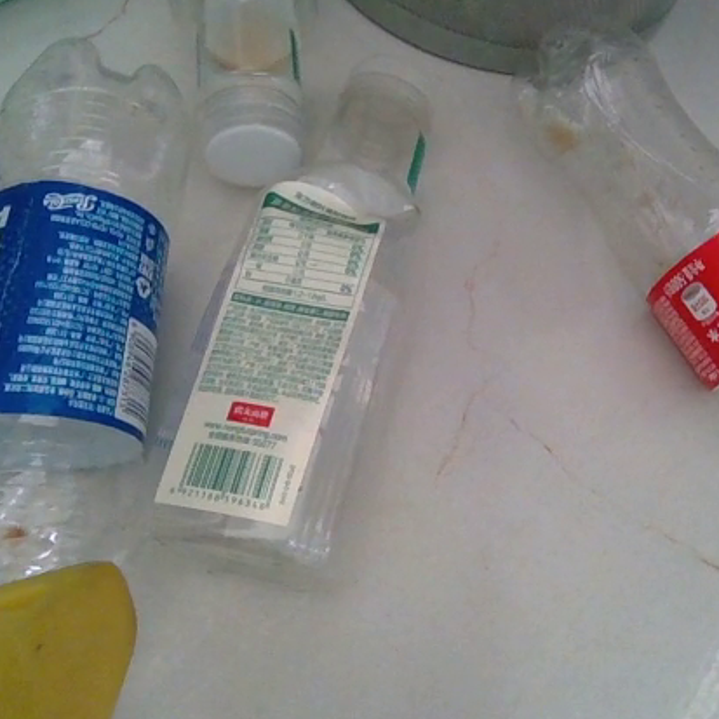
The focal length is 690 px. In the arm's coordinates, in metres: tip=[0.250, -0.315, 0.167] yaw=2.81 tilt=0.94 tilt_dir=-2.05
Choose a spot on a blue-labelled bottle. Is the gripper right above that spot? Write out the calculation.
Blue-labelled bottle: pixel (58, 317)
Going straight down, the gripper lands at: (379, 654)
Error right in the picture ≈ -0.100 m
Error up in the picture ≈ 0.085 m
Picture right, in the arm's axes = (cos(yaw), sin(yaw)) = (cos(2.81), sin(2.81)) = (-0.946, 0.326)
Picture up, in the arm's axes = (-sin(yaw), cos(yaw)) = (-0.326, -0.946)
Move = error right · picture right + error up · picture up = -0.100 · (-0.946, 0.326) + 0.085 · (-0.326, -0.946) = (0.067, -0.113) m
Goal = tip + move = (0.250, -0.315) + (0.067, -0.113) = (0.317, -0.428) m
Distance to move = √(0.067² + (-0.113)²) = 0.131 m
Lined up (within 0.02 m)? 0.131 ≥ 0.02, so no
